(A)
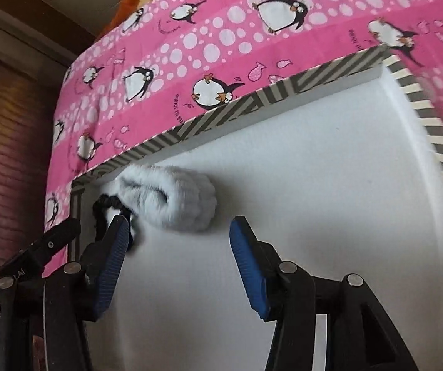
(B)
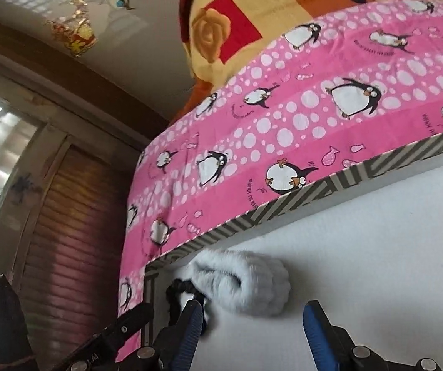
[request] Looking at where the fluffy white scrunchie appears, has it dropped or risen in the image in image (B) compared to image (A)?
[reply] dropped
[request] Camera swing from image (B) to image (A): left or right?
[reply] right
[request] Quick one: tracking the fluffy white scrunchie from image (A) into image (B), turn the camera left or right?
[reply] right
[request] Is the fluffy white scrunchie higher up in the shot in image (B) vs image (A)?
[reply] no
